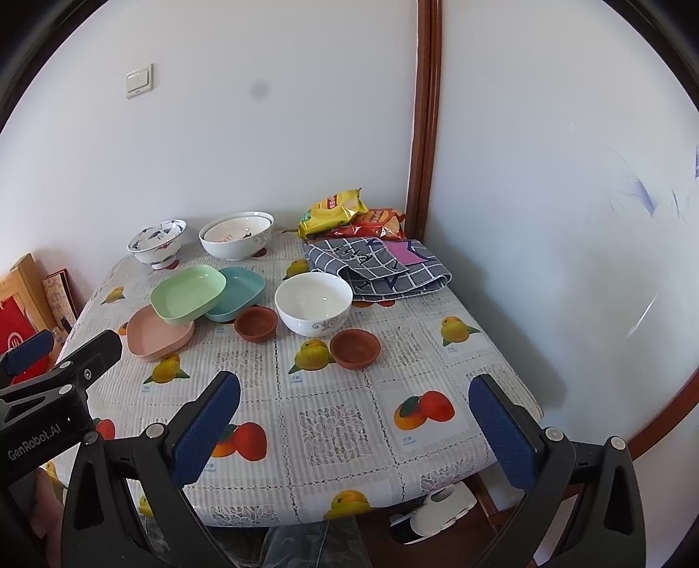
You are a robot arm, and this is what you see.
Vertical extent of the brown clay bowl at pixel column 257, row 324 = 2.7 cm
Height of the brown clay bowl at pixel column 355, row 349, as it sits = 3.0 cm
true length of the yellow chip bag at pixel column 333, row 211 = 16.5 cm
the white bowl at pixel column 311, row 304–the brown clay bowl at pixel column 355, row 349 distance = 12.3 cm
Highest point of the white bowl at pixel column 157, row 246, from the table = 8.1 cm
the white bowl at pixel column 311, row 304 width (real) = 11.9 cm
